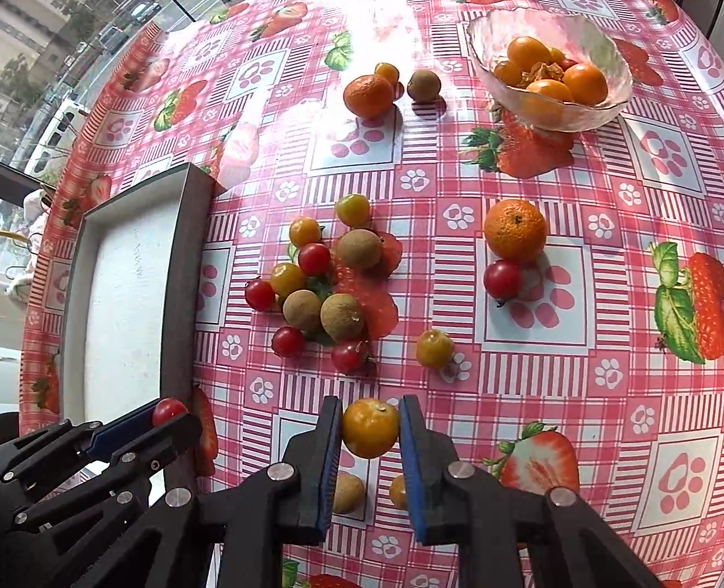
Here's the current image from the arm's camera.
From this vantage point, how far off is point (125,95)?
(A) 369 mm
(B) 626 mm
(A)
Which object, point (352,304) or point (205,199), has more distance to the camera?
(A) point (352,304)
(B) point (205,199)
(B)
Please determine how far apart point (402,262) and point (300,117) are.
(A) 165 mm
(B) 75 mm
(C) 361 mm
(A)
